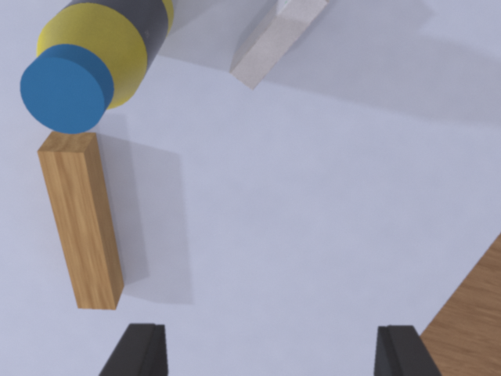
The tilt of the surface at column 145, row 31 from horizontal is 90 deg.
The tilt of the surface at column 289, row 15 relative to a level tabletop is 0 deg.
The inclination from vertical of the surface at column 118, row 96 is 21 deg.
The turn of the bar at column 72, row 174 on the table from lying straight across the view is 90 deg.
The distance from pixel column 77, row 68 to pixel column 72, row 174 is 13.6 cm.
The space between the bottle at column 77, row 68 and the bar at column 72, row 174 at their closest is 5.8 cm.
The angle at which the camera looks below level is 55 deg.
